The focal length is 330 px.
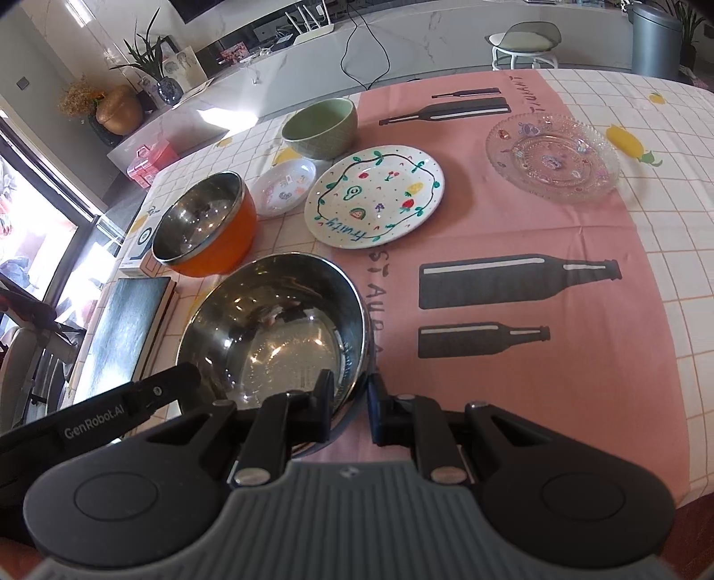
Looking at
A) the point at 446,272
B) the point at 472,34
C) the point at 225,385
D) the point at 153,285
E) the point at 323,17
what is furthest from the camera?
the point at 323,17

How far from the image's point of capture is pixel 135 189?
68.74 inches

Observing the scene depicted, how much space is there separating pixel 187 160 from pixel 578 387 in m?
0.719

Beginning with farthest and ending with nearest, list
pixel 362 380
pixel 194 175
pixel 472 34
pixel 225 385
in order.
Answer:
pixel 472 34
pixel 194 175
pixel 225 385
pixel 362 380

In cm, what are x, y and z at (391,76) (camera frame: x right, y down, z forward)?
(17.6, -99.1, 123.5)

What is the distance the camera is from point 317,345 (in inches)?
7.23

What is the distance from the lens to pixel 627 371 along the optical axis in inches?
6.67

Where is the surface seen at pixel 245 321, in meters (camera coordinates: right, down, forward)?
(-0.064, 0.012, 0.195)

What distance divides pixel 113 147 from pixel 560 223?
97.61 inches

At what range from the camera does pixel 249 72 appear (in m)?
1.256

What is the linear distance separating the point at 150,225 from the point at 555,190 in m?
0.521

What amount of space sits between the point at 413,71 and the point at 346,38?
327 millimetres

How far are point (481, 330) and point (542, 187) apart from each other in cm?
15.7

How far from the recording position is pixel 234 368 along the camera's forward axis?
0.189 m

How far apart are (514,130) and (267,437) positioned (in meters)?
0.380

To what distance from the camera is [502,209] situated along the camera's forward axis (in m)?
0.267

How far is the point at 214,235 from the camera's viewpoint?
28.4cm

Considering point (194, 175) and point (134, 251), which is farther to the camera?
point (194, 175)

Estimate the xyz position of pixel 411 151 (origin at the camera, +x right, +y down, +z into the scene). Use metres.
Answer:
(0.063, -0.159, 0.326)

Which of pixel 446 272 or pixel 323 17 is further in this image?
pixel 323 17

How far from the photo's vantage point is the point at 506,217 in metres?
0.262

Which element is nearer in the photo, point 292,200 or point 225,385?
point 225,385

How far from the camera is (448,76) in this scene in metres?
0.413
